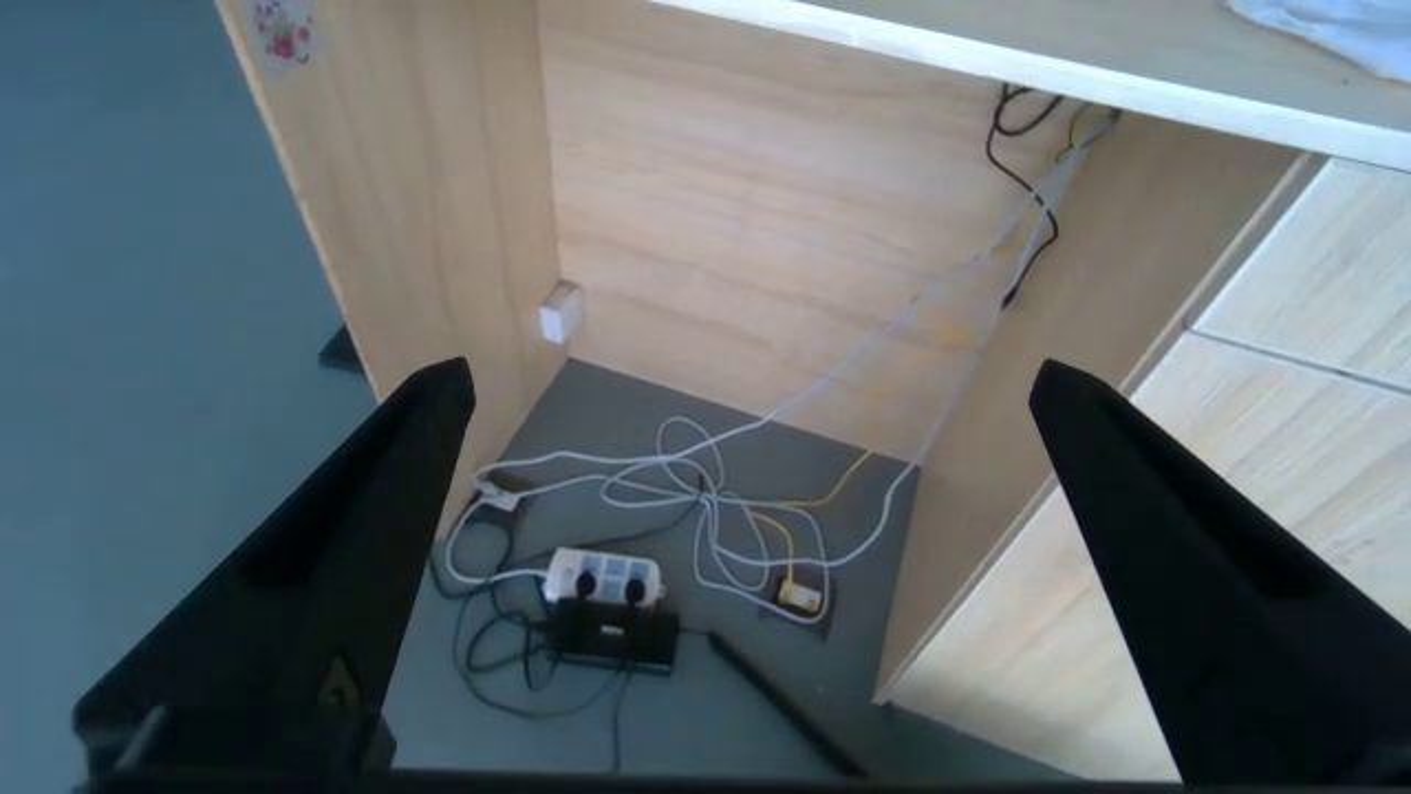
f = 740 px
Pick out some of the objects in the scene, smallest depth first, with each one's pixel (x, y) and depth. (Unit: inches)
wooden desk: [713, 199]; 42.5 in
black power adapter: [629, 638]; 42.8 in
white power strip: [609, 574]; 45.1 in
white wall socket: [563, 312]; 49.2 in
white cable: [697, 473]; 50.9 in

